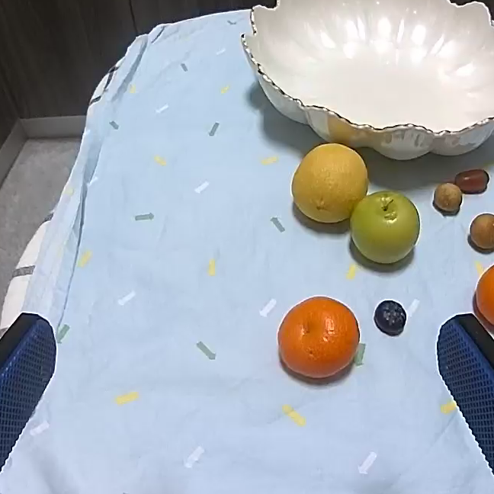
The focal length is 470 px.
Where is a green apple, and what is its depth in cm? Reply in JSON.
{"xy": [385, 221], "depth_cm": 29.4}
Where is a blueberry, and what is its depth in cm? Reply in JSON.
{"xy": [389, 314], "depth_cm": 27.4}
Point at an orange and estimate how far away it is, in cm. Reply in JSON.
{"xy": [317, 338], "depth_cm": 24.4}
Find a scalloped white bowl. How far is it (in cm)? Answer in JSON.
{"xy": [402, 73], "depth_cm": 46.8}
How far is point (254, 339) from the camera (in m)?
0.28
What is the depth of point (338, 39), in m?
0.50
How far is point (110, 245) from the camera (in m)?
0.34
